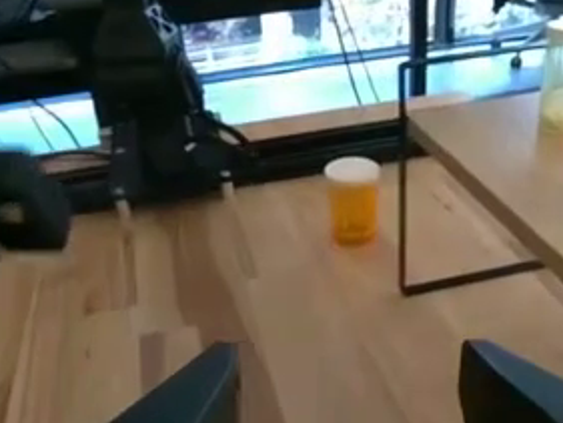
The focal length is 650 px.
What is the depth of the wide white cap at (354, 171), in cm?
54.2
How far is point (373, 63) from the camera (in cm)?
334.4
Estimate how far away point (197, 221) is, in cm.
61.9
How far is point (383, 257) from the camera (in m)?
0.55
